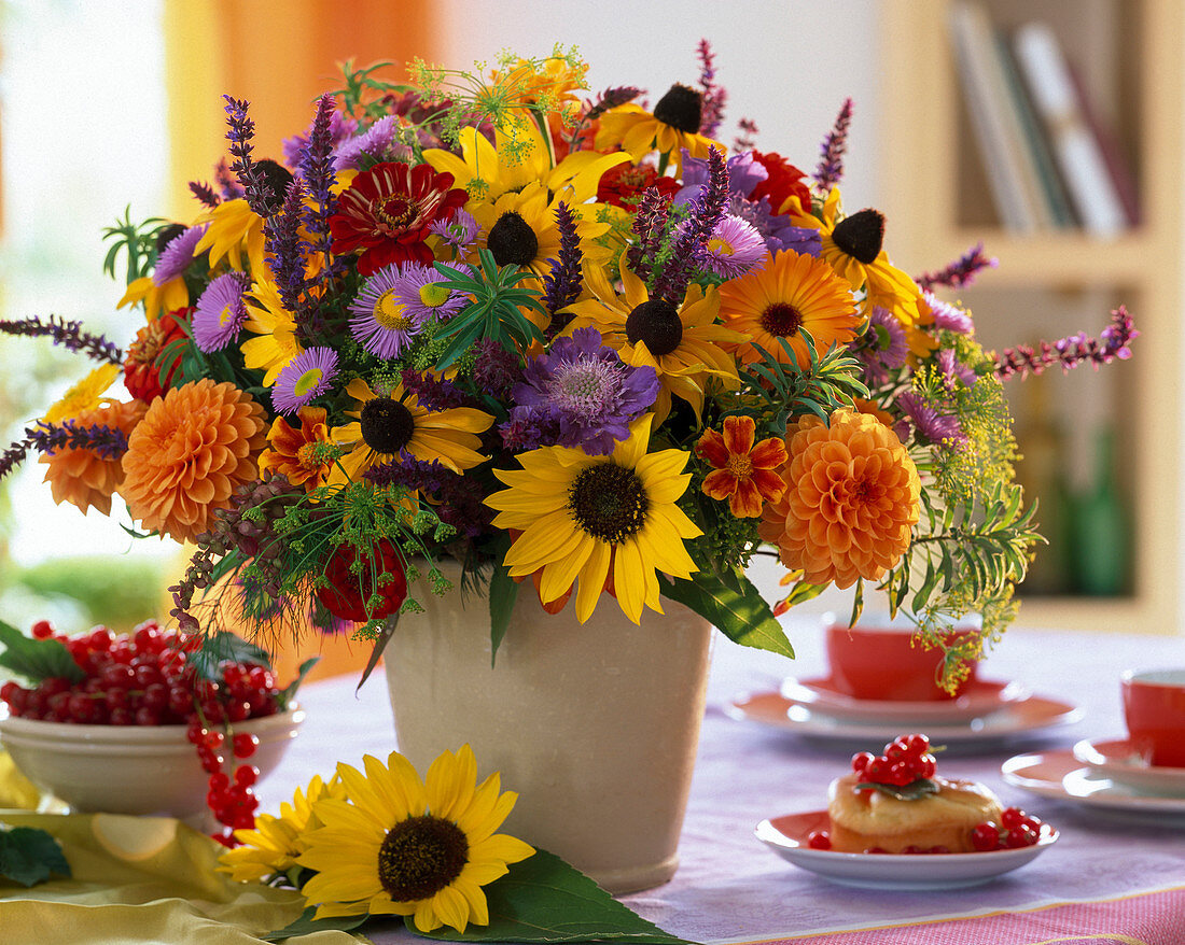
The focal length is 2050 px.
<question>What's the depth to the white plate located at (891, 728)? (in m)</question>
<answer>~1.417 metres</answer>
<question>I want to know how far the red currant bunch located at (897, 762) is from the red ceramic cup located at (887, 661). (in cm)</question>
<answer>~34.7 centimetres</answer>
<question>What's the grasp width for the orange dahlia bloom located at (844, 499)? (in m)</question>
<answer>~0.081 metres</answer>
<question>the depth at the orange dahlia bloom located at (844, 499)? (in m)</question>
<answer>~0.959 metres</answer>
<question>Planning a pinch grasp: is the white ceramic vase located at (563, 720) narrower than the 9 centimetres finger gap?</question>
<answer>no</answer>
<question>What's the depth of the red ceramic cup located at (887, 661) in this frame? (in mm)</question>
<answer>~1429 millimetres</answer>
